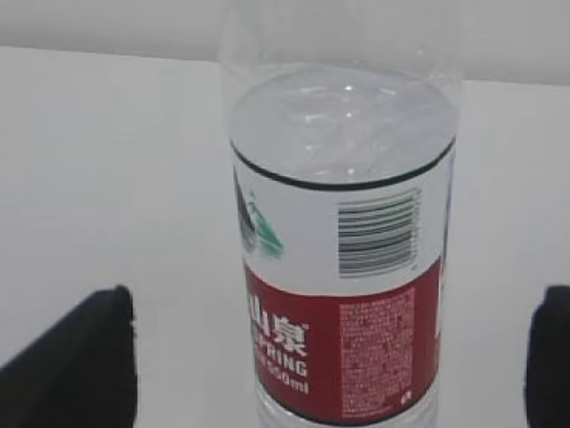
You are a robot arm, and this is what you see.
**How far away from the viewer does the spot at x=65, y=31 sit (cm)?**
It's 55.9 cm away.

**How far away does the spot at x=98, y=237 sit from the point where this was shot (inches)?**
Its depth is about 14.8 in.

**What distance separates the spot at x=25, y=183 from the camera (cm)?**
41.9 cm from the camera.

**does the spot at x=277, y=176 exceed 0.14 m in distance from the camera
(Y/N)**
Y

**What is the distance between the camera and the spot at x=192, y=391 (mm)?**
About 298 mm.

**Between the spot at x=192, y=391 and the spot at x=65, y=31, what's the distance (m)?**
0.352 m

